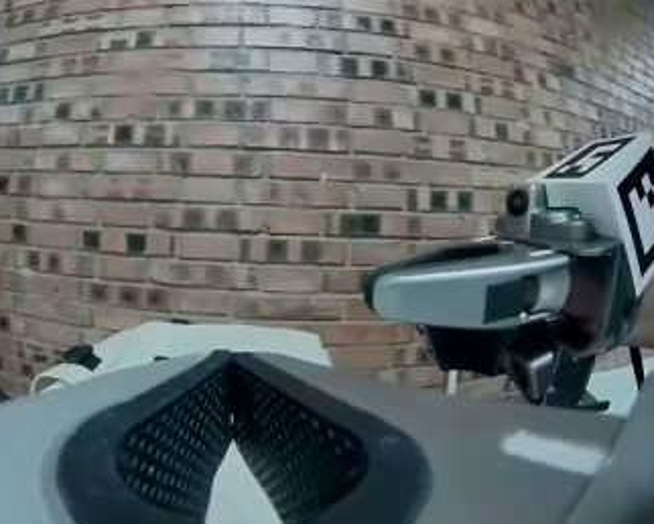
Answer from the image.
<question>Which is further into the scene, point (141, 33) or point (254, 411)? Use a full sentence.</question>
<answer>Out of point (141, 33) and point (254, 411), the one further from the camera is point (141, 33).</answer>
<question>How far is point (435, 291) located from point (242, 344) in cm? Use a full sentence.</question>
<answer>A straight line from point (435, 291) to point (242, 344) would be 29.3 centimeters long.</answer>
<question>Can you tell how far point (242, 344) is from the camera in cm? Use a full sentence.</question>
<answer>From the viewpoint of this photo, point (242, 344) is 39.1 centimeters away.</answer>
